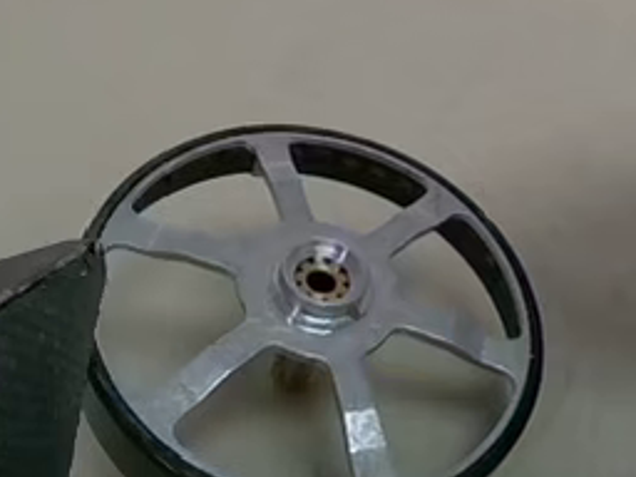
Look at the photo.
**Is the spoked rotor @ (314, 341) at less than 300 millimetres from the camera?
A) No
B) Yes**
B

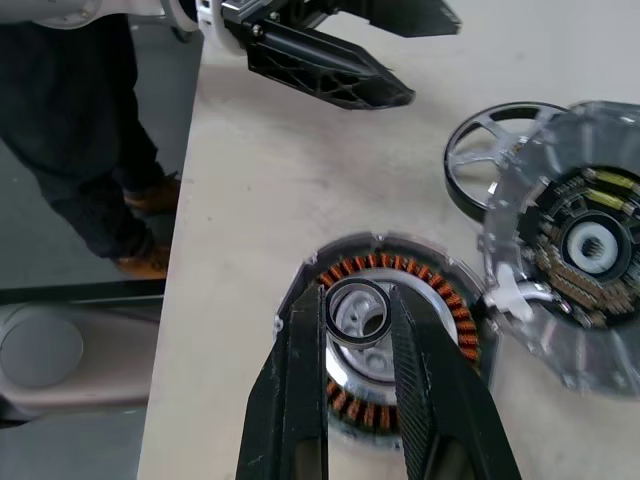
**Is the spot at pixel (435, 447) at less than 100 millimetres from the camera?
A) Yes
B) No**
A

